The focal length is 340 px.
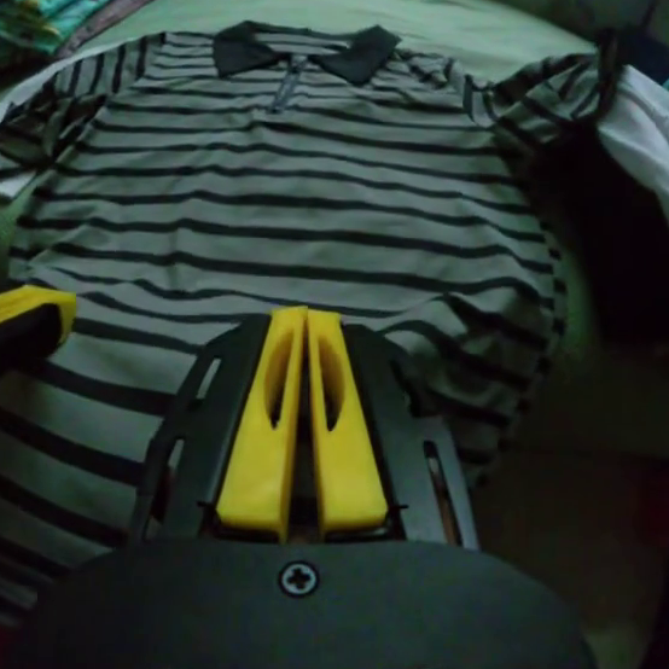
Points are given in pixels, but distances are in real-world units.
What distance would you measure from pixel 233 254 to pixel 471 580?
231mm

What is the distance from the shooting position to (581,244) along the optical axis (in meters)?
0.251

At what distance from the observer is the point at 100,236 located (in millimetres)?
236

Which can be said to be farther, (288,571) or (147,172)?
(147,172)

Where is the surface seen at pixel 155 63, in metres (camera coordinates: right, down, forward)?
(-0.223, -0.345, 0.307)

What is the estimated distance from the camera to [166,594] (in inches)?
1.58

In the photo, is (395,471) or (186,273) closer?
(395,471)

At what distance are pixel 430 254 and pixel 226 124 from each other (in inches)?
9.30

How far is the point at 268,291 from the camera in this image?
0.730 ft

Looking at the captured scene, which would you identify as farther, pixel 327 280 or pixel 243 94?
pixel 243 94

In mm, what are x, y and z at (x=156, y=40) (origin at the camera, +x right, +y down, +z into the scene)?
(-242, -412, 321)

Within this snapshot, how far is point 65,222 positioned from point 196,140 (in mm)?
147

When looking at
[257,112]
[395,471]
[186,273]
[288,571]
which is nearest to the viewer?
[288,571]

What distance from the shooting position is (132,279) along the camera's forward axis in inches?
8.69

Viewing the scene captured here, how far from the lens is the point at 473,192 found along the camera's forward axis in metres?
0.269

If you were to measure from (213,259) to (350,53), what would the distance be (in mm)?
344

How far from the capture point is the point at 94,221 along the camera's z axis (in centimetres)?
23.9

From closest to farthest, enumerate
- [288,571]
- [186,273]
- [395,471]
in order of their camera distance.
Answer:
1. [288,571]
2. [395,471]
3. [186,273]

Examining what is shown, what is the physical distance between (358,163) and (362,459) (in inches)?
10.48

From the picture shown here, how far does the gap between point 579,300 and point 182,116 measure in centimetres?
41.2

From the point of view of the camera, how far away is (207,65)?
31.8 cm

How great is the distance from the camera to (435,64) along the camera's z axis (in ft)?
1.127

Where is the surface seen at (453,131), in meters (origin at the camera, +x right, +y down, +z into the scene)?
(0.121, -0.200, 0.289)
